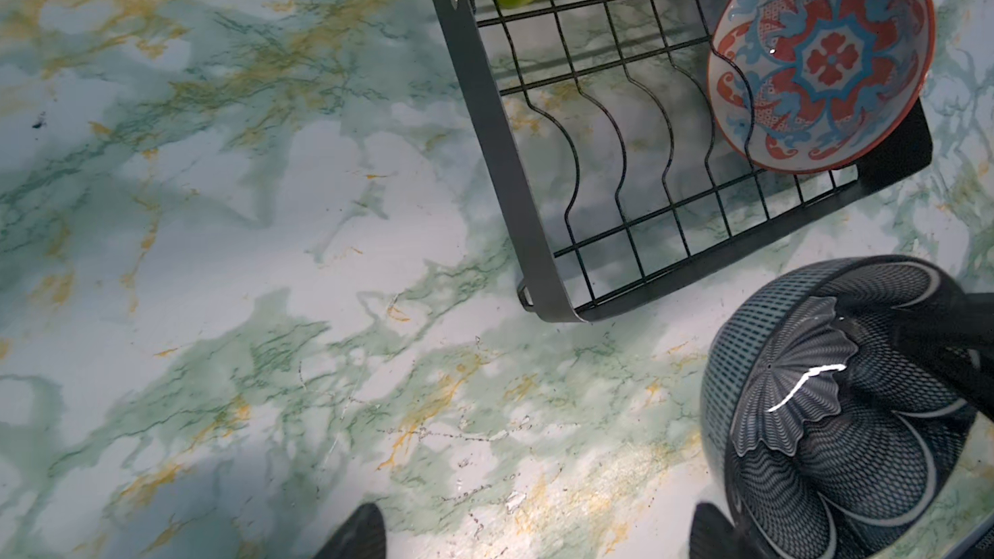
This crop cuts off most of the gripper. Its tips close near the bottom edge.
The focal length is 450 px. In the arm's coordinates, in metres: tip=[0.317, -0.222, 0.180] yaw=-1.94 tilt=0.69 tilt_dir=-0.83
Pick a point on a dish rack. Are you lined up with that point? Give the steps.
Dish rack: at (488, 121)
Spot straight below the gripper: (425, 411)
Error right in the image ≈ 0.020 m
Error up in the image ≈ 0.136 m
Image right, in the arm's axes = (cos(yaw), sin(yaw)) = (cos(-1.94), sin(-1.94)) = (-0.361, -0.933)
Image up, in the arm's axes = (-sin(yaw), cos(yaw)) = (0.933, -0.361)
Move = error right × image right + error up × image up = 0.020 × (-0.361, -0.933) + 0.136 × (0.933, -0.361) = (0.120, -0.068) m
New position = tip + move = (0.317, -0.222) + (0.120, -0.068) = (0.437, -0.290) m
Distance to move = √(0.120² + (-0.068)²) = 0.138 m
Lined up (within 0.02 m)? 0.138 ≥ 0.02, so no
